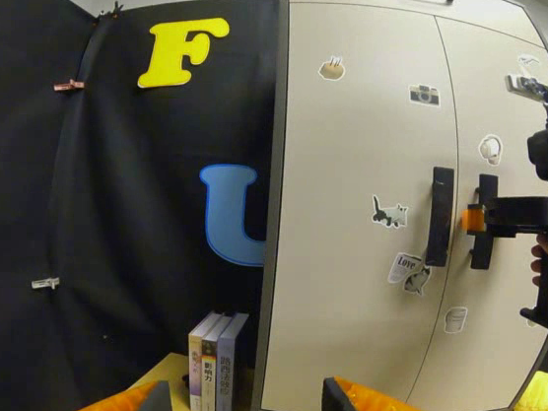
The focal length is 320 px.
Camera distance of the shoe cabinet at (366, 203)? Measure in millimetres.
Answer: 432 millimetres
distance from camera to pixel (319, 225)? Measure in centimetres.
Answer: 44.1 centimetres
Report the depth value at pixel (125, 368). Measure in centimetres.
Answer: 89.7 centimetres
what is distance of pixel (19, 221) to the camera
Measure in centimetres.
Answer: 67.9 centimetres
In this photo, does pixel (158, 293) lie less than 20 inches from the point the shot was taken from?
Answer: no
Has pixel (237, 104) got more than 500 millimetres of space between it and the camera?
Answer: yes
